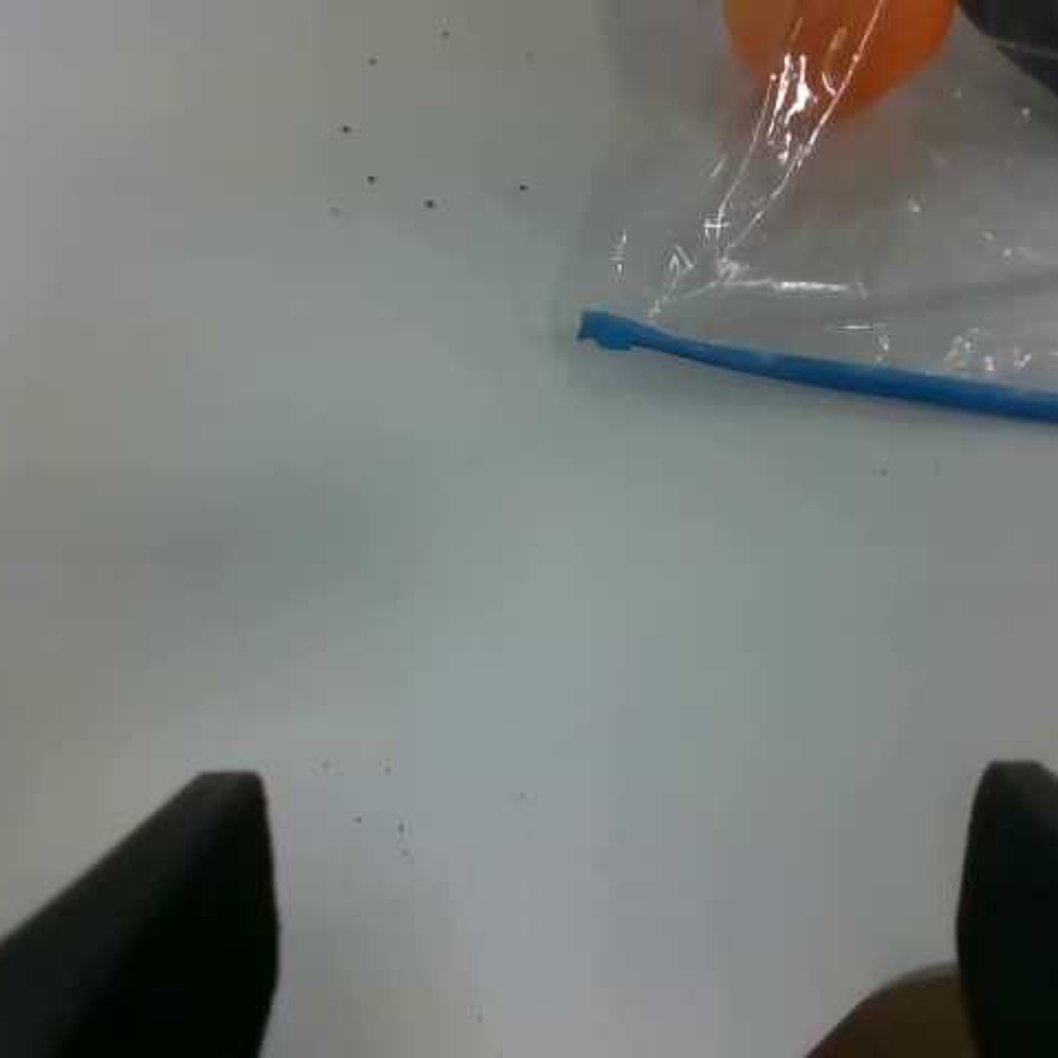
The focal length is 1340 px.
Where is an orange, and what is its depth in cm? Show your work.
Pixel: (838, 40)
Endpoints: (739, 60), (926, 60)
Size in pixels = 926 − 739 = 187 px
Real size ≈ 6.1 cm
Distance from the camera = focal length × real size ÷ size in pixels = 1340 × 6.1 ÷ 187 = 43.7 cm
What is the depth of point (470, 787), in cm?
37.8
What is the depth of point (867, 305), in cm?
43.3
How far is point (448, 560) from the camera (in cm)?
40.7
